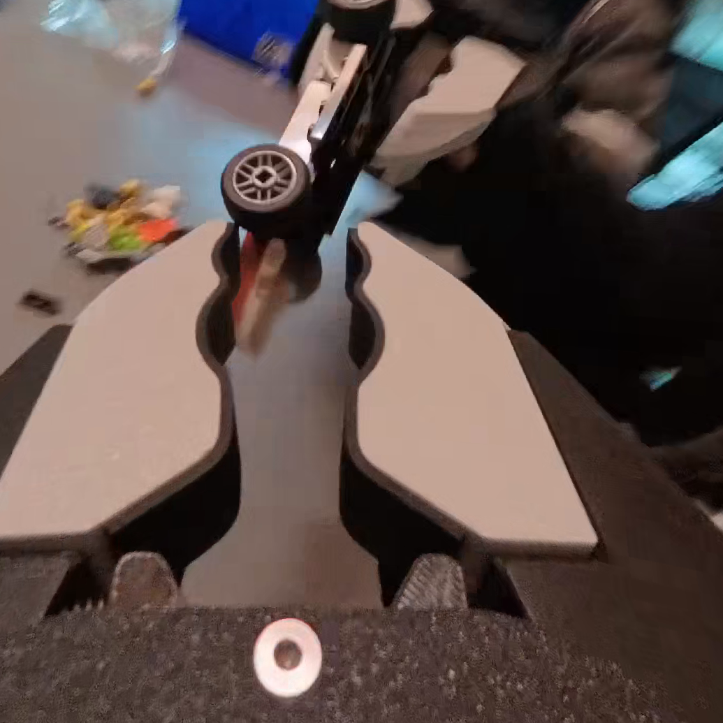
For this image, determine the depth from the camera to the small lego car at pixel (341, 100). 14.9 cm from the camera.
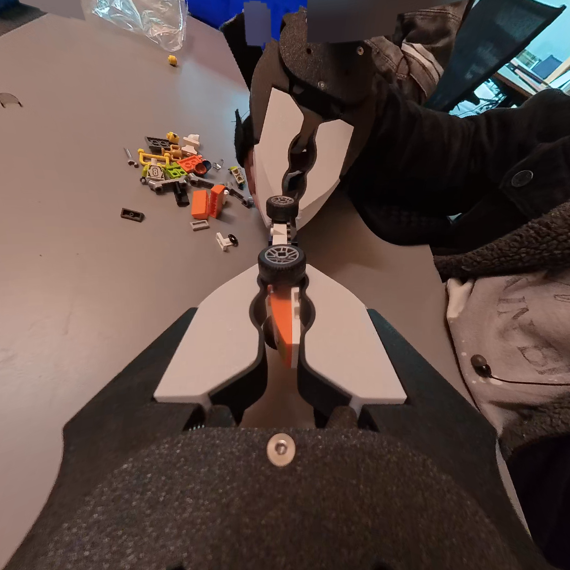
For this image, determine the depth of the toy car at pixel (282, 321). 9.6 cm from the camera.
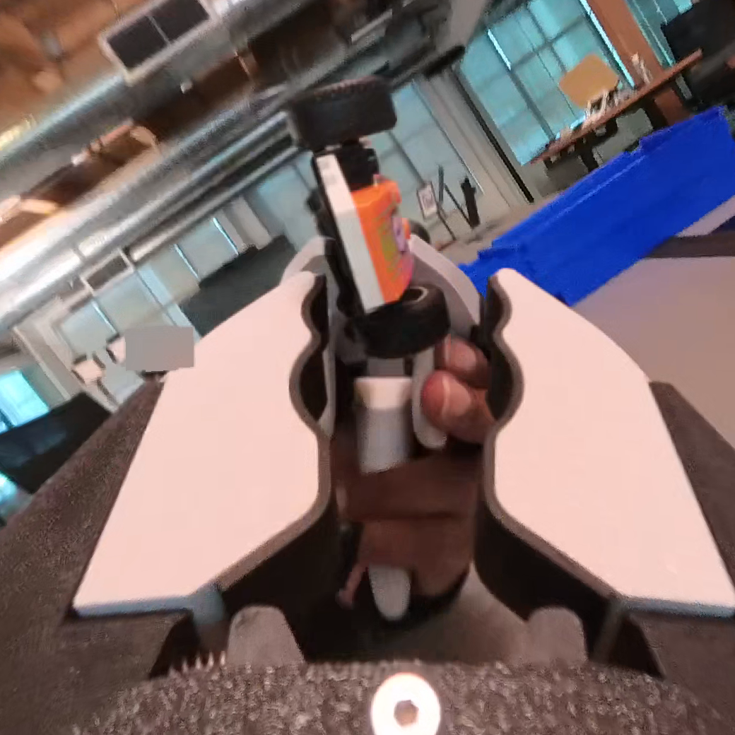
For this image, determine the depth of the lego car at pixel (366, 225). 10.5 cm from the camera.
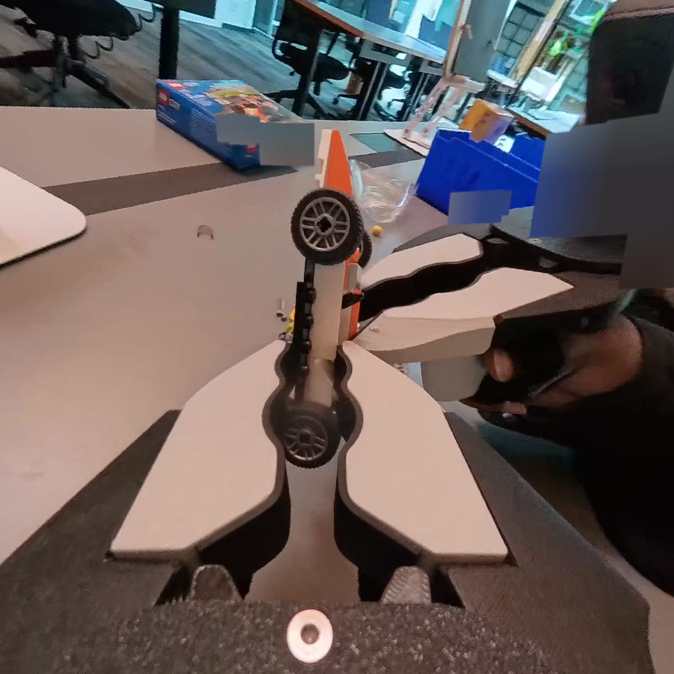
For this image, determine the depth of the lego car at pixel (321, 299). 11.8 cm from the camera.
